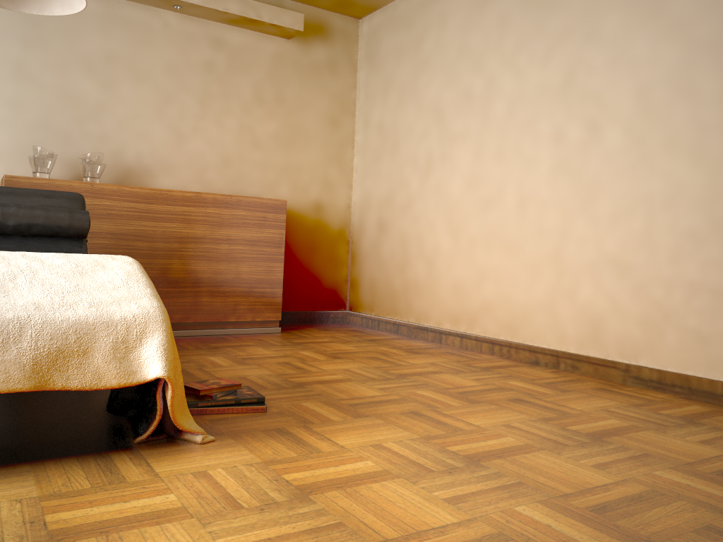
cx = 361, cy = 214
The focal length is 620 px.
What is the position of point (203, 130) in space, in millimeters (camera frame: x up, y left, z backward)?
(592, 1112, -4393)

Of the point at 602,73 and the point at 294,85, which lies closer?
the point at 602,73

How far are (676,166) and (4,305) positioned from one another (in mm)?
2614

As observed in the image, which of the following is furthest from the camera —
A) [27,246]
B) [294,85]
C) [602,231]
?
[294,85]

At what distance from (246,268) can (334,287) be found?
103 cm

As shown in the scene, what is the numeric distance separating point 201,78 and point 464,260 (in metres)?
2.22

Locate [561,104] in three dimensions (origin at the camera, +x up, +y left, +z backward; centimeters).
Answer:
(59, -106, -331)

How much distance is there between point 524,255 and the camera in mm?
3456

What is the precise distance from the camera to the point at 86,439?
175 cm

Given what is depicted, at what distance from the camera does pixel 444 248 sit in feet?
13.2

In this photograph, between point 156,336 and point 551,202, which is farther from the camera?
point 551,202

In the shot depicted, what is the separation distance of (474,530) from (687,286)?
6.10 ft

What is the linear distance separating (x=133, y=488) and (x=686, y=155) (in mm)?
2493

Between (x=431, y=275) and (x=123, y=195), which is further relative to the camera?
(x=431, y=275)

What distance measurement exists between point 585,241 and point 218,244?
7.22ft

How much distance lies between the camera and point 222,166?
4455mm

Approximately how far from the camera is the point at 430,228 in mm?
4173

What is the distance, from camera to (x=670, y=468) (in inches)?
66.9

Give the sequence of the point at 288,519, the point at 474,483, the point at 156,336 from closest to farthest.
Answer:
the point at 288,519 < the point at 474,483 < the point at 156,336

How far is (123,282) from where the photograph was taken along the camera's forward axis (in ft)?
6.04

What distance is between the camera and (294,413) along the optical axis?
83.2 inches

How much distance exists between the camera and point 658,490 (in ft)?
5.02

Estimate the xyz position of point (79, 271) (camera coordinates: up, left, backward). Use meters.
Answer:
(-0.17, 0.83, -1.85)
